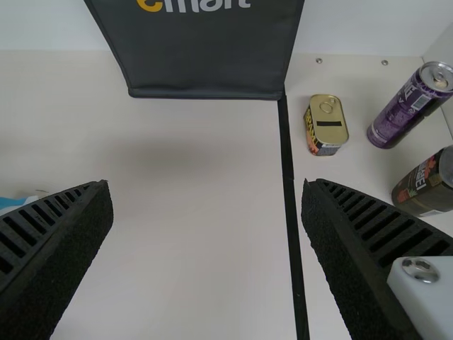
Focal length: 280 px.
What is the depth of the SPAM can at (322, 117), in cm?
50.0
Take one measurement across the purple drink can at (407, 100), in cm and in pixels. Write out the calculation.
True size ~ 5.3 cm
Edges: (399, 91), (423, 118)
Size in pixels = sqrt((423 - 399)**2 + (118 - 91)**2) = 36 px
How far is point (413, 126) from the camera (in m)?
0.432
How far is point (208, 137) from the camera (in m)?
0.503
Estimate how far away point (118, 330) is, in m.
0.374
